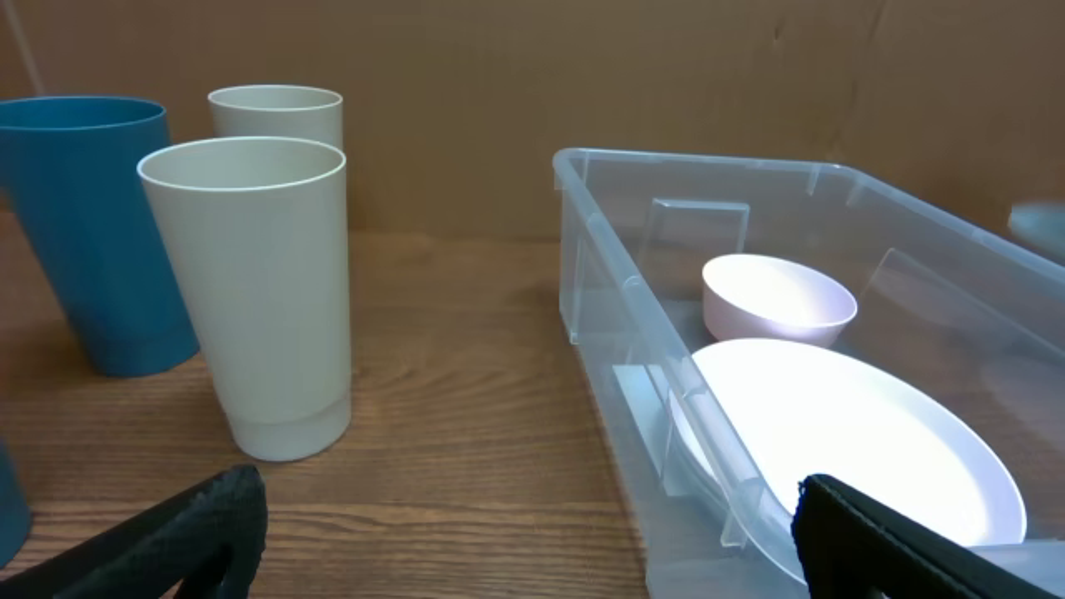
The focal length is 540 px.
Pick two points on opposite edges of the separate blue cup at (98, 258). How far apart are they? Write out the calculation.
Actual span ≈ 17.7 cm
Edges: (76, 97), (114, 375)
Apparent span = √((114 - 76)² + (375 - 97)²) = 281 px
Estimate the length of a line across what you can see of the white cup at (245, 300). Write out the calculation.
Actual span ≈ 17.6 cm
Edges: (241, 139), (250, 455)
Apparent span = √((250 - 241)² + (455 - 139)²) = 316 px
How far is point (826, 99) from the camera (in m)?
0.56
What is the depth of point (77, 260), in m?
0.31
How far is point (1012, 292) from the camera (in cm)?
33.5
